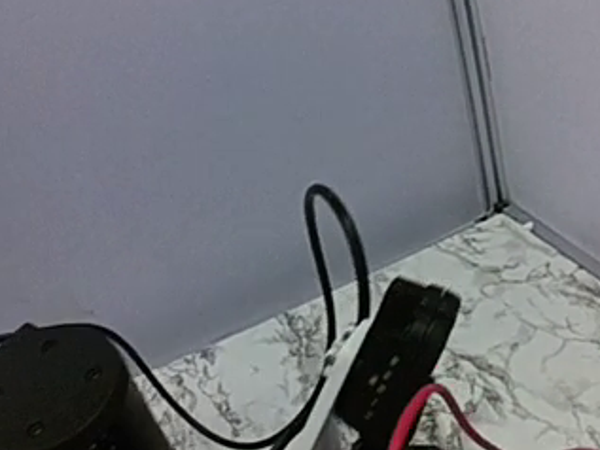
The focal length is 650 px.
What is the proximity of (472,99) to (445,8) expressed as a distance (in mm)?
143

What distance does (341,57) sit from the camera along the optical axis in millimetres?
846

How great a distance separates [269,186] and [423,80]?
10.30 inches

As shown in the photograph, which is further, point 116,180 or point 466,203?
point 466,203

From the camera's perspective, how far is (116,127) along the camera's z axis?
791mm

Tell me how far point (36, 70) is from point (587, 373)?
71.5 cm

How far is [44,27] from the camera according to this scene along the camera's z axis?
71.5 cm

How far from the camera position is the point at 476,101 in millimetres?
923

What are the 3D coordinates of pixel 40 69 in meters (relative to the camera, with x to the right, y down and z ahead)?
(-0.315, -0.184, 0.733)

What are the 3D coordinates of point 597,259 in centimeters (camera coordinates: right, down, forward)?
(38.2, 4.7, 78.3)

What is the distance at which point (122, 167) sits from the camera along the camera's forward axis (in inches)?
32.02

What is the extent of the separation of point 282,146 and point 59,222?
0.312 m

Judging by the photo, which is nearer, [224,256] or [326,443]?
[326,443]

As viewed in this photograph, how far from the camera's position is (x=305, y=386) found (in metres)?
0.750

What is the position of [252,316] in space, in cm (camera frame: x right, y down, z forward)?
(-7.0, 13.5, 95.8)

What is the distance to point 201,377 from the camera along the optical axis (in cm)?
82.3

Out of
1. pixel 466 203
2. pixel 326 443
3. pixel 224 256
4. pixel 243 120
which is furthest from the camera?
pixel 466 203

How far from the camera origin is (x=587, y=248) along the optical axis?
80.3 cm

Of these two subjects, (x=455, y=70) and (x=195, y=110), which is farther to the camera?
(x=455, y=70)

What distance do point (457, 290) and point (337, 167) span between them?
238 millimetres

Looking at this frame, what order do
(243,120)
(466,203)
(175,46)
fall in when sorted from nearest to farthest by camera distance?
1. (175,46)
2. (243,120)
3. (466,203)

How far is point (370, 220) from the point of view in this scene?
37.68 inches

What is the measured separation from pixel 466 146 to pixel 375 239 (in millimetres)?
197
